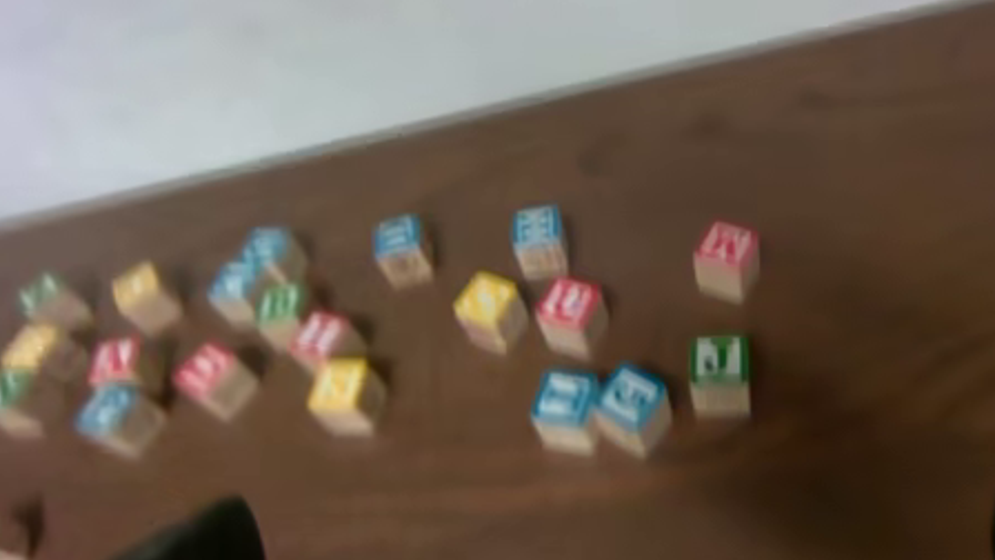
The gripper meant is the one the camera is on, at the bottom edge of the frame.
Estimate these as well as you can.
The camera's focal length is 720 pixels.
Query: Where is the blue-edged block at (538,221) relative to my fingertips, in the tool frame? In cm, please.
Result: 4.7 centimetres to the left, 8.6 centimetres down and 36.5 centimetres forward.
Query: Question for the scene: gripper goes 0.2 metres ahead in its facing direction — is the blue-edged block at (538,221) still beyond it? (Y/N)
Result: Y.
